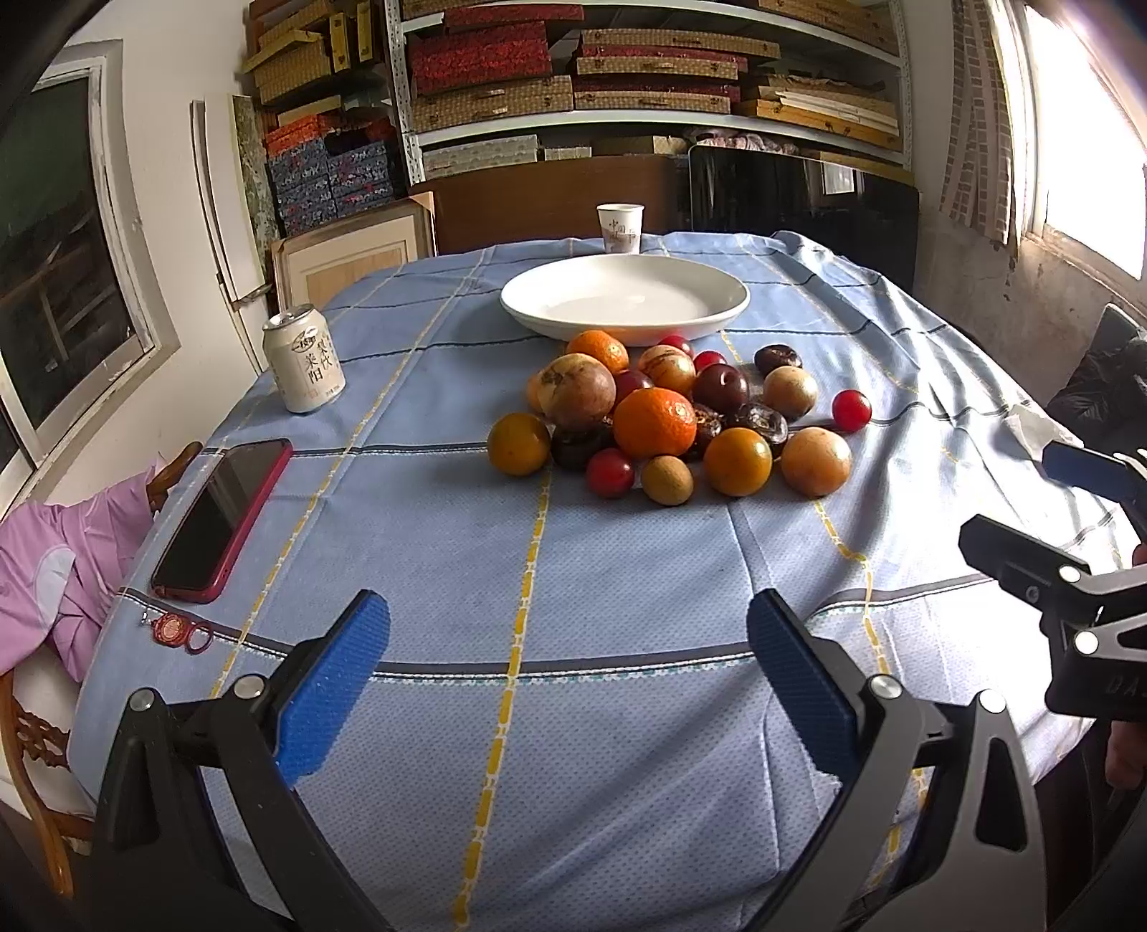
Input: In a horizontally flipped copy of this image, which side of the tangerine at (654, 422) would the red phone be on, left or right?
Options: right | left
Output: right
Input: Which direction, right or left, in the image should the red phone be carried to place it onto the tangerine at (654, 422)?
Options: right | left
Output: right
Input: Discarding the one that sits higher in the picture, which of the tangerine at (654, 422) or the red phone is kept?
Options: the tangerine | the red phone
Output: the red phone
Input: If you slide a card upward over the picture from the bottom, which of the red phone or the tangerine at (654, 422) disappears sooner?
Options: the red phone | the tangerine
Output: the red phone
